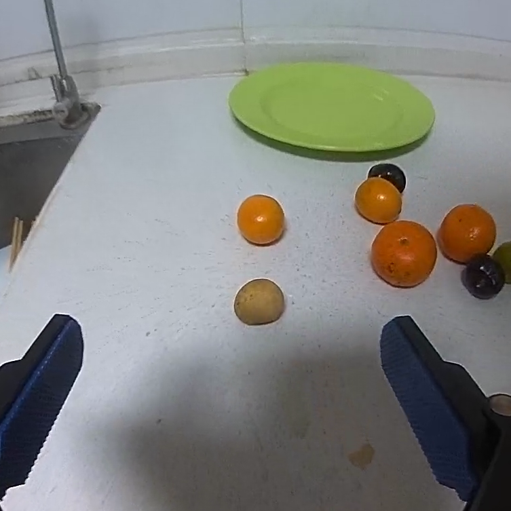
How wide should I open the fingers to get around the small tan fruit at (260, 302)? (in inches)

1.1

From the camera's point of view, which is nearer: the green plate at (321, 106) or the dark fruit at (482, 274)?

dark fruit

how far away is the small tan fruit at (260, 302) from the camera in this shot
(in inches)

8.8

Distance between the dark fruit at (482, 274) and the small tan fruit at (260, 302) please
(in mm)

140

